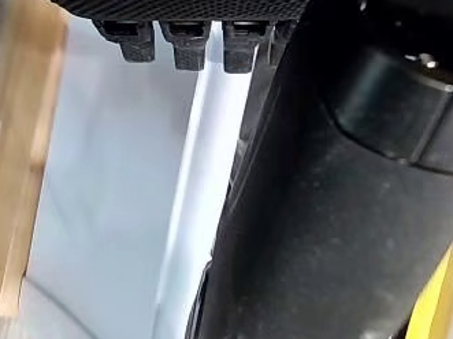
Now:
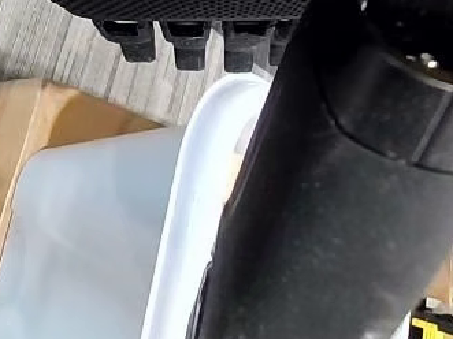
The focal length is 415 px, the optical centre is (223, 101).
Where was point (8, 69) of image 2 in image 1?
out of view
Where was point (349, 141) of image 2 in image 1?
on the gripper
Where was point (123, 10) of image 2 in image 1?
on the gripper
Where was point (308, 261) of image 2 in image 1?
on the gripper
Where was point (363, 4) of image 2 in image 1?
on the gripper
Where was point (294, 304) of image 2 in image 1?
on the gripper
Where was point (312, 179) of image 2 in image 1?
on the gripper
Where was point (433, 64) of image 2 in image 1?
on the gripper
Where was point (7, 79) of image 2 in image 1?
out of view
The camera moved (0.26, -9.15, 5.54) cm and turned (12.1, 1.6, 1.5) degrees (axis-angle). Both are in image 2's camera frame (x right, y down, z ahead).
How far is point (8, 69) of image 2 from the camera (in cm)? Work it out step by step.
In image 1: out of view, so can't triangulate
Depth by eye ≈ 56.4 cm
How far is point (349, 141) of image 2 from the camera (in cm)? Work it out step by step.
In image 1: it moves with the camera, so can't triangulate
Depth by eye ≈ 5.6 cm
